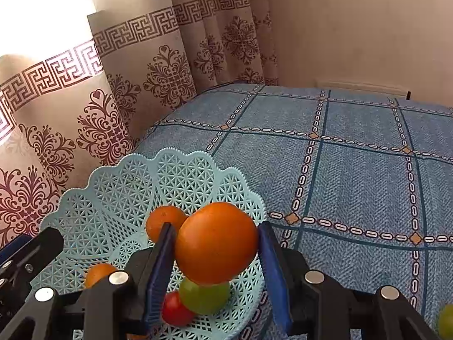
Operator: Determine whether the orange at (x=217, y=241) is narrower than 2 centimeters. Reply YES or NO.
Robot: NO
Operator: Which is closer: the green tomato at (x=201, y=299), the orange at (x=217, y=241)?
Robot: From the camera's viewpoint, the closer of the green tomato at (x=201, y=299) and the orange at (x=217, y=241) is the orange.
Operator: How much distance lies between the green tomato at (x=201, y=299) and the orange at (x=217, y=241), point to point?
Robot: Measured point to point, the green tomato at (x=201, y=299) and the orange at (x=217, y=241) are 8.0 centimeters apart.
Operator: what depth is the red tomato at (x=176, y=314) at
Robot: The camera is separated from the red tomato at (x=176, y=314) by 16.1 centimeters.
